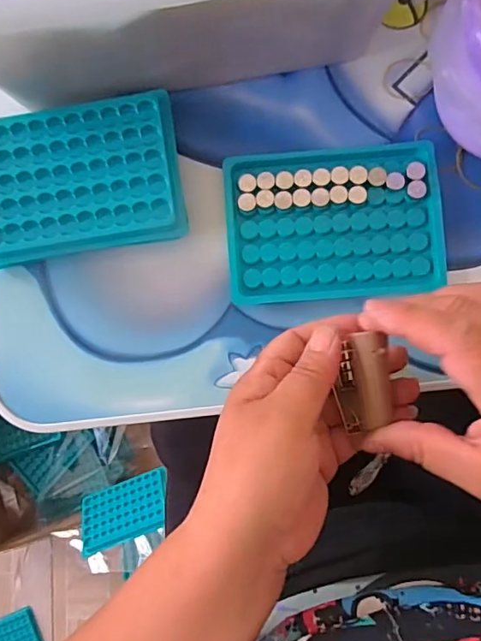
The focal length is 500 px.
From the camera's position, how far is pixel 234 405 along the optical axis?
0.246 m

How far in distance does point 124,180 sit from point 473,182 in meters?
0.221

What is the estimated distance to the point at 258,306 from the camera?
318 mm

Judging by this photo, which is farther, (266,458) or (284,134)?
(284,134)

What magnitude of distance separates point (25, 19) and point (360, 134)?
0.672ft

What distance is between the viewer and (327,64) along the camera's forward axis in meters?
0.339

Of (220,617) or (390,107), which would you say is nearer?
(220,617)

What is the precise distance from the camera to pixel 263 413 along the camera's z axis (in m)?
0.232

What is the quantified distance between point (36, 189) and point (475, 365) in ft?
0.876

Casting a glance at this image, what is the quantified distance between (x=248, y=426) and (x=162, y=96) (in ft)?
0.711

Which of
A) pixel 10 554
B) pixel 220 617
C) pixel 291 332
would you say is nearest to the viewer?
pixel 220 617

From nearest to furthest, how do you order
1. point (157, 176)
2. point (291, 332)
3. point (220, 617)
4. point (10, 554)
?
point (220, 617)
point (291, 332)
point (157, 176)
point (10, 554)

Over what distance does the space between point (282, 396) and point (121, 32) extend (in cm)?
21.0

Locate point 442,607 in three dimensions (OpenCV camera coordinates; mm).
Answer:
(96, 135, 232)

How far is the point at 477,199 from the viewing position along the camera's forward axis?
0.322 metres

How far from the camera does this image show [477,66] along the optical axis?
0.251 metres

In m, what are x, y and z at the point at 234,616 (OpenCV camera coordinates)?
(-0.002, 0.132, 0.217)

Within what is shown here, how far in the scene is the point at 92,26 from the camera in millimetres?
264

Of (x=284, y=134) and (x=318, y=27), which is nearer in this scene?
(x=318, y=27)

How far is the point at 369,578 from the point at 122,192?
10.89 inches

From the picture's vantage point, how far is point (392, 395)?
255 mm

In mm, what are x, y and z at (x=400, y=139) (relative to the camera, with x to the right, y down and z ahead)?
(104, -117, 330)

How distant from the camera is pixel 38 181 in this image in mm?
312
